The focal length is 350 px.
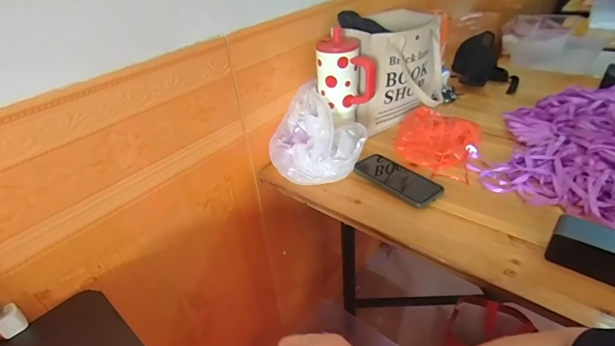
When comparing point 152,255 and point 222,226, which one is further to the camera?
point 222,226

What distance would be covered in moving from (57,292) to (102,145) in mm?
219

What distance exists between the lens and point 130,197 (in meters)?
0.542

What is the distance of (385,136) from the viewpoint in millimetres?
816

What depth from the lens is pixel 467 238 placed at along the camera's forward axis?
0.537 meters

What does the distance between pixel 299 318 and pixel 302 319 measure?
1.3 cm

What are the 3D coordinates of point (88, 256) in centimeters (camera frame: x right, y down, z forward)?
(-32.2, 12.3, 52.0)

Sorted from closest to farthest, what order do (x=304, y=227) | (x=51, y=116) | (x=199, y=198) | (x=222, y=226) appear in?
(x=51, y=116)
(x=199, y=198)
(x=222, y=226)
(x=304, y=227)

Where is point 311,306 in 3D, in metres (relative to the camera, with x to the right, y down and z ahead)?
(0.013, 0.417, 1.106)

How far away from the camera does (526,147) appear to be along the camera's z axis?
2.326 ft

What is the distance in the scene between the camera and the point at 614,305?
440 mm

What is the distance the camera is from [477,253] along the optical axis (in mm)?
512

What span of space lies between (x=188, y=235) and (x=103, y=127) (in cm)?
25.2

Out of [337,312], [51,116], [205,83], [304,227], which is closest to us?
[51,116]

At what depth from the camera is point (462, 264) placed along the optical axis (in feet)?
1.642

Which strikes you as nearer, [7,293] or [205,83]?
[7,293]

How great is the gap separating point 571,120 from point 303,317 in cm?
87.2

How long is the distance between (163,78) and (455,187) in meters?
0.516

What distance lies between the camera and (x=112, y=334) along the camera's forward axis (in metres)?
0.481

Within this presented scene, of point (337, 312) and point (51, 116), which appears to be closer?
point (51, 116)

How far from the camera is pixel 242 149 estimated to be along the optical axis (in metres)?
0.686

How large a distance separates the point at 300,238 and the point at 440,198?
18.43 inches

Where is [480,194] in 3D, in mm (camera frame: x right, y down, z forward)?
(303, 38, 619)
